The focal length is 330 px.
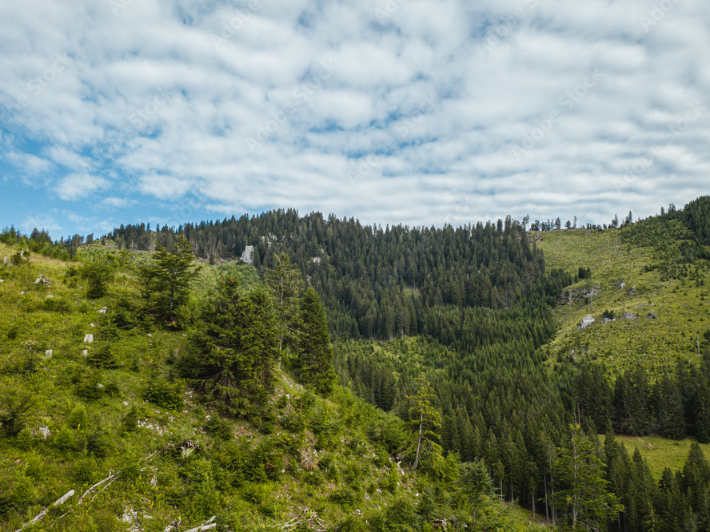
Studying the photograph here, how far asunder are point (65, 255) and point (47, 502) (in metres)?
32.1

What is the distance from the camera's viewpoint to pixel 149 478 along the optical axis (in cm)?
1516

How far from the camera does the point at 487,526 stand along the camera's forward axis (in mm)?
24134

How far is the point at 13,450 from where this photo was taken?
41.5ft

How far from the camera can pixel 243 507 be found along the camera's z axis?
16789 millimetres

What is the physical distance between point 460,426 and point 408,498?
55148 mm

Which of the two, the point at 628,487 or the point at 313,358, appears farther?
the point at 628,487

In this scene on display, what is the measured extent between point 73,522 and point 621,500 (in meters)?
77.6

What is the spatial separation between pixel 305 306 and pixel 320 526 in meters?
24.7

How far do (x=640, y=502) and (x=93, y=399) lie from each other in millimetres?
77210

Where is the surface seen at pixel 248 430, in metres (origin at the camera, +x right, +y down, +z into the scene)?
(-7.52, 11.52, 22.71)

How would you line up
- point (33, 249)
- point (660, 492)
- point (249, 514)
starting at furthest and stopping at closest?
1. point (660, 492)
2. point (33, 249)
3. point (249, 514)

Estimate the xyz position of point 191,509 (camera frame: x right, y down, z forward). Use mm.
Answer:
(-7598, 11293, 14896)

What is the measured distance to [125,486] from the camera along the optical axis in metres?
14.0

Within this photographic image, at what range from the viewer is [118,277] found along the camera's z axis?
33351 mm

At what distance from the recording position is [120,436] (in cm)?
1613

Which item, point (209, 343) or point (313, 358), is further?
point (313, 358)

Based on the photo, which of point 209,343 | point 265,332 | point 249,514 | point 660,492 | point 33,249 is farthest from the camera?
point 660,492

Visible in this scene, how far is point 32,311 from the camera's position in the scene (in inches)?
868

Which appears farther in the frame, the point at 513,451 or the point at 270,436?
the point at 513,451

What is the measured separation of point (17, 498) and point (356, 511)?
18170 millimetres

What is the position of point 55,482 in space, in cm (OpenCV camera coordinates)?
(-1165, 847, 1224)

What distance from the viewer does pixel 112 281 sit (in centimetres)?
3112
